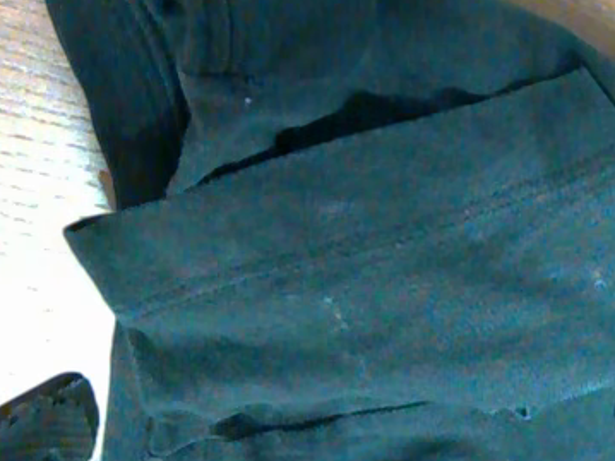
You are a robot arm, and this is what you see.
Looking through the camera, the T-shirt located at x=458, y=237 is about 13.8 cm away.
The estimated depth of point x=220, y=281 from the camera is 12.9 cm.
Looking through the camera, point x=223, y=179 is about 12.3 cm away.
The z-distance from the camera to point x=353, y=283 is 13.5 cm.
The distance between the lens and point x=216, y=103 is 11.4 cm.
